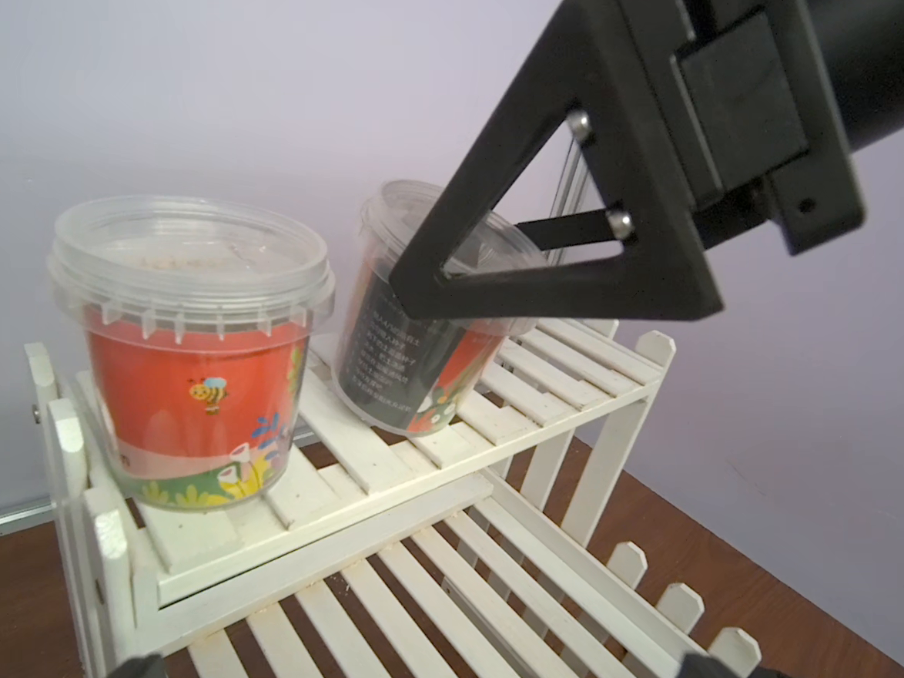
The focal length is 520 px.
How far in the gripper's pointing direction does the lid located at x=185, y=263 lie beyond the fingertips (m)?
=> ~0.058m
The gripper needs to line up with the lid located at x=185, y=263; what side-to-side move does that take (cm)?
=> 5.2cm left
